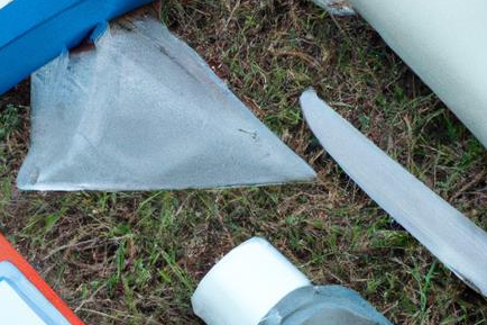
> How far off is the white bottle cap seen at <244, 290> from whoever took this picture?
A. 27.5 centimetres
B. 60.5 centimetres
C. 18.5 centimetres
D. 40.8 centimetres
B
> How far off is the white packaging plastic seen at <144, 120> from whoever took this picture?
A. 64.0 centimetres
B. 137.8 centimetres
A
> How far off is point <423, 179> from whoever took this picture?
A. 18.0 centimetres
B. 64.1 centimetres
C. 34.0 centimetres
B
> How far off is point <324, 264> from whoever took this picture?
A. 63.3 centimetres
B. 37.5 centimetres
A
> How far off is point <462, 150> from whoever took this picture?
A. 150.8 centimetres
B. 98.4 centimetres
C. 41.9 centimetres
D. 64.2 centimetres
D
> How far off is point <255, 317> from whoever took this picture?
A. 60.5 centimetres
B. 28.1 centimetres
A
